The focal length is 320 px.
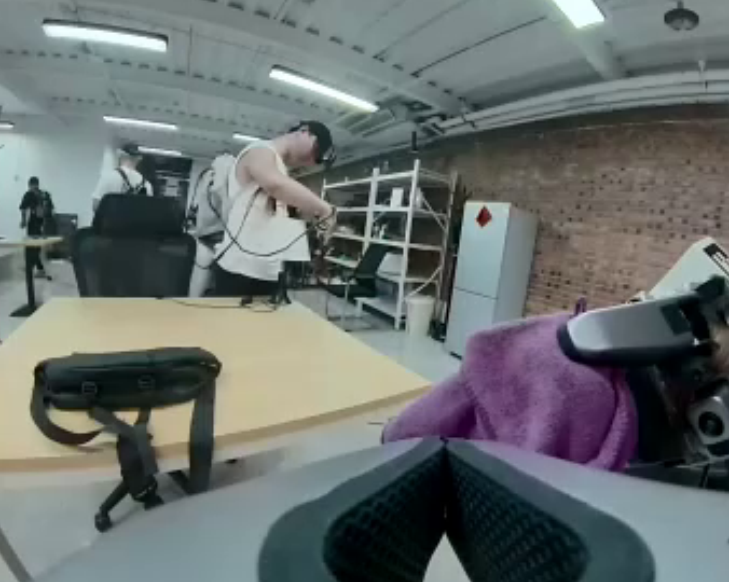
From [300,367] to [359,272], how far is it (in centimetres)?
295.1

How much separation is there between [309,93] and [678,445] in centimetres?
508.1

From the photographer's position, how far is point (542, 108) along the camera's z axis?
8.194 ft

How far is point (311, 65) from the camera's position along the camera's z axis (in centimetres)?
324.6

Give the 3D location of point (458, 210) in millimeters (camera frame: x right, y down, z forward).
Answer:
(1141, -1015, 3837)

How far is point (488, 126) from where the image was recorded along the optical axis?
126.01 inches

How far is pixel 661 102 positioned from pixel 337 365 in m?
2.964

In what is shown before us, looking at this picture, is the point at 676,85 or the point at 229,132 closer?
the point at 676,85

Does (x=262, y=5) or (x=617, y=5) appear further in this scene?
(x=262, y=5)

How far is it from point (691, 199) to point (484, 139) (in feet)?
7.938

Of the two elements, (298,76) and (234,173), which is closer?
(234,173)

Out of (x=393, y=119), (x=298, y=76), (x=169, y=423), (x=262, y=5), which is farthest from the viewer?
(x=393, y=119)

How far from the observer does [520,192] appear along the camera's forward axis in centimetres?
305.8

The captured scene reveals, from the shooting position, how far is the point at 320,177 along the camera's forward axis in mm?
6100

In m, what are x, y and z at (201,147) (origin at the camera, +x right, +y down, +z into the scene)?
(-3.144, -2.634, 5.757)

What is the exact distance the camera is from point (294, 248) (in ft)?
4.584

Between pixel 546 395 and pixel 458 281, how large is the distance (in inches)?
118.08

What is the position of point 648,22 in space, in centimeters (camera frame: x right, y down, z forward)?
(187.8, -194.4, 131.2)

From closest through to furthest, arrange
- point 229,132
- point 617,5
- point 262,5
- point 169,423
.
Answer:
point 169,423 < point 617,5 < point 262,5 < point 229,132

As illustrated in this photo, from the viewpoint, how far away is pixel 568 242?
8.548 ft

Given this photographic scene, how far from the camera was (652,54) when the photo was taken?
1.600 meters

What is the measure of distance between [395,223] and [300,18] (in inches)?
107.63

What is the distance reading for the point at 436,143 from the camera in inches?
166.30
